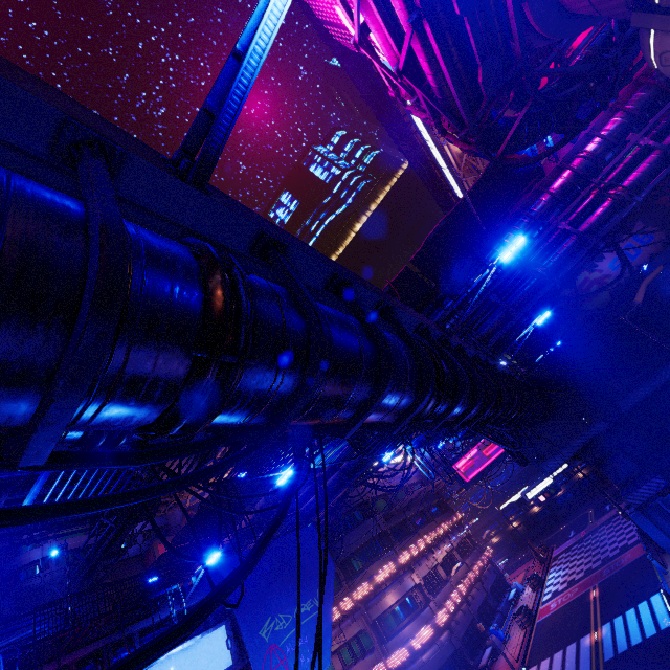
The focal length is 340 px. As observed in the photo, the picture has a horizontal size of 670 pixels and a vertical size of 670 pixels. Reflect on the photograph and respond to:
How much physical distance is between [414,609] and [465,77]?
35.0 meters

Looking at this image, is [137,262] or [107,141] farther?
[107,141]

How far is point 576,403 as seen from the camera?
2528 centimetres

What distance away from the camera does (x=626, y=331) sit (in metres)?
24.4

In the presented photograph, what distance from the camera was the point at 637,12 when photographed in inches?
277

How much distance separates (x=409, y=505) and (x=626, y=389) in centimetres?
2290

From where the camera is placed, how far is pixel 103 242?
1.90 metres

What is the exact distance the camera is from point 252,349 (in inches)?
117

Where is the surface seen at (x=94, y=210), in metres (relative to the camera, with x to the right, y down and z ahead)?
(-1.48, -0.76, 2.06)

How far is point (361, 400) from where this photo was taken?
183 inches

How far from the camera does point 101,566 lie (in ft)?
89.3

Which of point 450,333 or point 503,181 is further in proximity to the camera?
point 503,181

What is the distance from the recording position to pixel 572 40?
14078 mm

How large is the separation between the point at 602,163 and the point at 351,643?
39.0 m

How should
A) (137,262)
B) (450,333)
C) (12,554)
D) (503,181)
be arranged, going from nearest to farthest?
(137,262)
(450,333)
(503,181)
(12,554)

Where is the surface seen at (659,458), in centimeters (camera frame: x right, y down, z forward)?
(2270, 862, 2347)

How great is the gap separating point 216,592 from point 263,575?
58.7ft

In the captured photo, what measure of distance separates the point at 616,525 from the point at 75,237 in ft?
161

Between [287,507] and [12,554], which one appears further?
[12,554]

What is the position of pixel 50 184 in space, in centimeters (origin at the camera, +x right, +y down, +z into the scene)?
(-238, -126, 281)

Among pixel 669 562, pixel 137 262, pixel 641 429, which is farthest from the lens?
pixel 641 429

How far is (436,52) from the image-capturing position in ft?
28.1

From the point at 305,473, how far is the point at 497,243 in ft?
68.0
